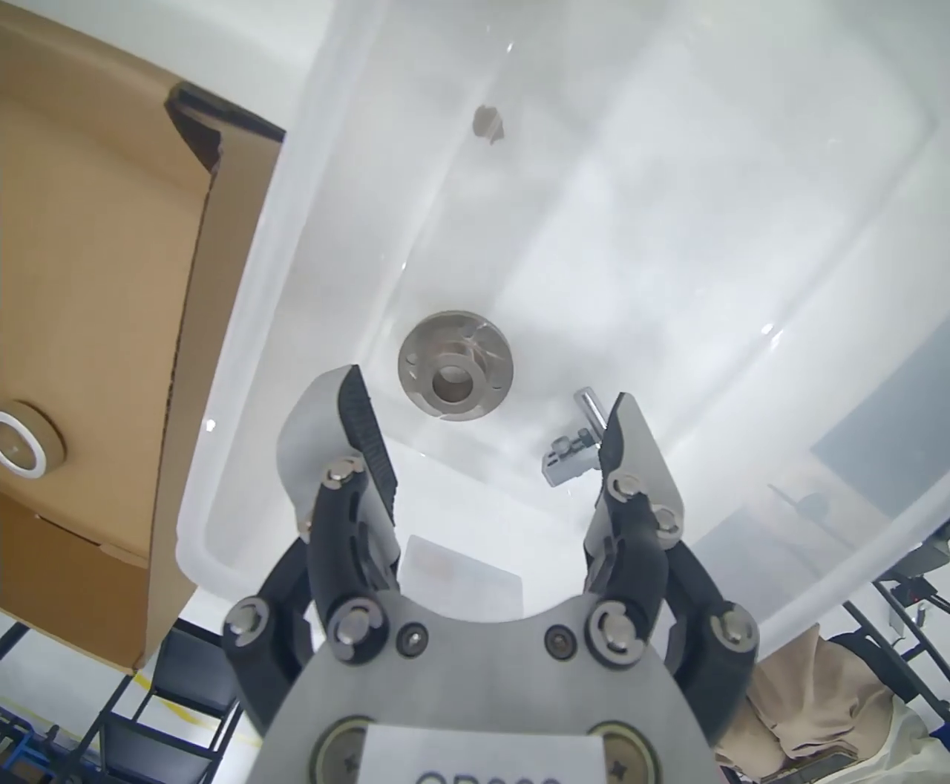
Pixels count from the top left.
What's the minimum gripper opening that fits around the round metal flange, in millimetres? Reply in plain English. Roughly 54 mm.
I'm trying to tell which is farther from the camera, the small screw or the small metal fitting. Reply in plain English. The small metal fitting is further.
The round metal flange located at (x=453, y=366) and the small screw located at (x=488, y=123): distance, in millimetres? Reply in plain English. Estimated: 98 mm.
